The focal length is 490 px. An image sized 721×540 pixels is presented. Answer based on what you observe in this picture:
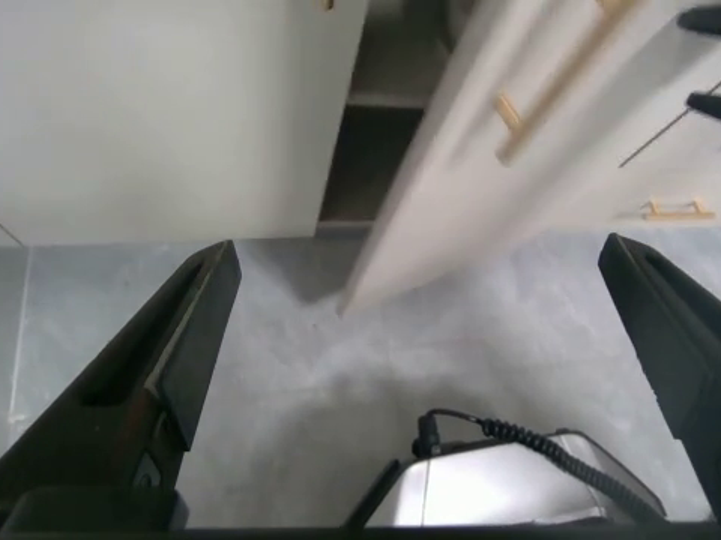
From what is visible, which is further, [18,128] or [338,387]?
[338,387]

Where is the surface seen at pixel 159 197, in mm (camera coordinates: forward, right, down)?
(575, -234, -85)

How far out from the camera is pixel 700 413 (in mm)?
86

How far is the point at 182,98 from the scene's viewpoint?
43.6cm

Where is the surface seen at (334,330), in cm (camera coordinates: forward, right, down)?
(82.2, -4.4, 10.3)

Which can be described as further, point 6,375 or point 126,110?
point 6,375

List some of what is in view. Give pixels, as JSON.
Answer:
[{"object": "door", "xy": [478, 135]}]

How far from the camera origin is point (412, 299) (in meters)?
0.869

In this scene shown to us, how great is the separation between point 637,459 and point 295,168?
808 millimetres

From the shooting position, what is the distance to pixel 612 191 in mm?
731

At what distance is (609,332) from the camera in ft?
3.127

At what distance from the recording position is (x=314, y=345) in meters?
0.808

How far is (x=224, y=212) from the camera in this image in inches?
24.79

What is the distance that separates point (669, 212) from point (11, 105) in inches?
37.75

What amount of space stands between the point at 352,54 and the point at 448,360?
0.571m

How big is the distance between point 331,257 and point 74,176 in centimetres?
43.1

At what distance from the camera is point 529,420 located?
844 millimetres

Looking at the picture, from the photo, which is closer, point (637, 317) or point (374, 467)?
point (637, 317)
